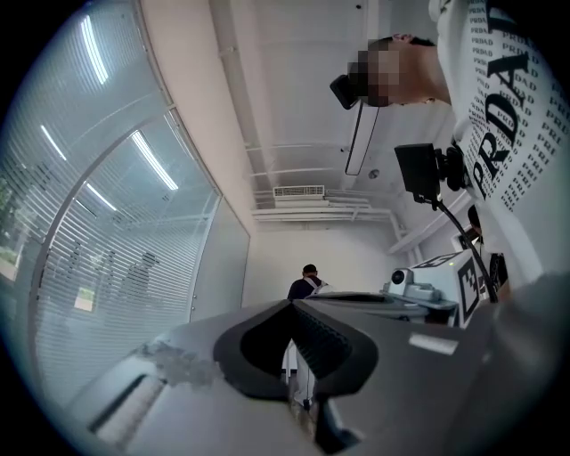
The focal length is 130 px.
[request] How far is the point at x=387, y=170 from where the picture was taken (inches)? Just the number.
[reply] 78.8
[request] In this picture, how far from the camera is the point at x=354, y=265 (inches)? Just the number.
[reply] 91.4
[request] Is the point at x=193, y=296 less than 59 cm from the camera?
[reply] No.
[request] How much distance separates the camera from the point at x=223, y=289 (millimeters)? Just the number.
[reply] 1512
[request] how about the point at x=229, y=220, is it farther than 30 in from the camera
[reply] Yes.
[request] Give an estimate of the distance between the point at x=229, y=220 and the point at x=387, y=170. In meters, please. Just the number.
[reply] 2.817
